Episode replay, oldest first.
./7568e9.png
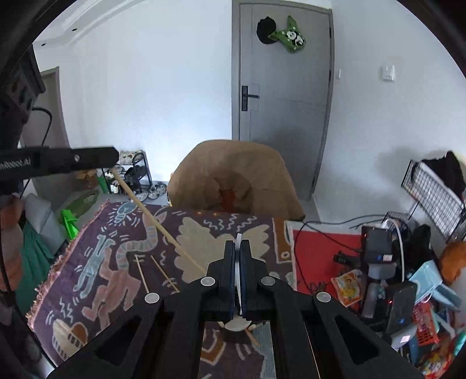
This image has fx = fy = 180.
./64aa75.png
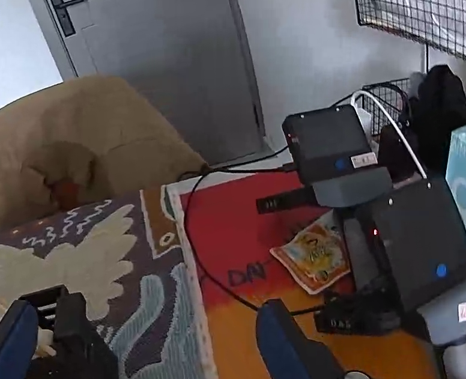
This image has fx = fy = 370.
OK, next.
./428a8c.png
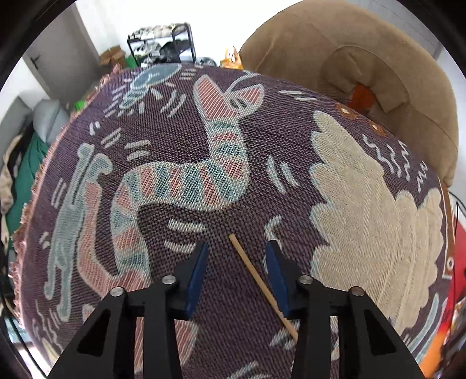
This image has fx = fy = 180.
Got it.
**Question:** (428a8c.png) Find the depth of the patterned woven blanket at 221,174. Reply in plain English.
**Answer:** 0.153 m from the camera.

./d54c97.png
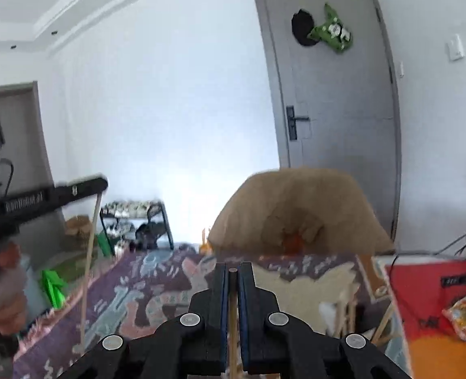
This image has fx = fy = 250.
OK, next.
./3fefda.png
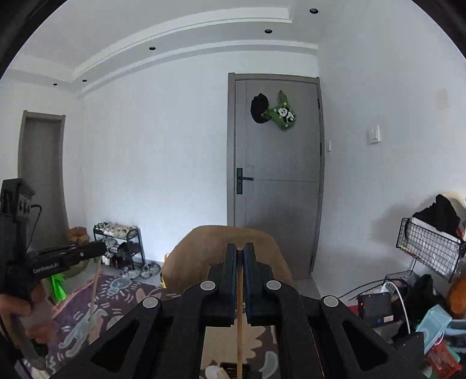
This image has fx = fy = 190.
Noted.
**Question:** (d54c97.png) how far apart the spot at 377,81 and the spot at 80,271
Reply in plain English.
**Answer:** Close to 2.895 m.

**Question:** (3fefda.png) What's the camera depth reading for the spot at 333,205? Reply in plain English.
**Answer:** It's roughly 1.287 m from the lens.

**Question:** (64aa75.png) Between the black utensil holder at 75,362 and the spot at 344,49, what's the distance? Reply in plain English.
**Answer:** Estimated: 0.877 m.

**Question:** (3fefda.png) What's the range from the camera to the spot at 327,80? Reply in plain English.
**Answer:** Maybe 1.248 m.

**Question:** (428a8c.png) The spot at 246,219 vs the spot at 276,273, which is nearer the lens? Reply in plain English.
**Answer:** The spot at 276,273, by the look of it.

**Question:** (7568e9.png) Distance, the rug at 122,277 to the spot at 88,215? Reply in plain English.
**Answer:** I get 1.937 m.

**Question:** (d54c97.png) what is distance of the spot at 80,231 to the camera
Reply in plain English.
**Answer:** Estimated at 2.335 m.

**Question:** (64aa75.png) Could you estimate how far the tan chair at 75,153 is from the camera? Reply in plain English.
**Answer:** Approximately 0.688 m.

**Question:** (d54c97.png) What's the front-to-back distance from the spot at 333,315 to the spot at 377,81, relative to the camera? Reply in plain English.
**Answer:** 0.984 m farther.

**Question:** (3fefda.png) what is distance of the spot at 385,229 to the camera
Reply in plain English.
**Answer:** 0.604 m or so.

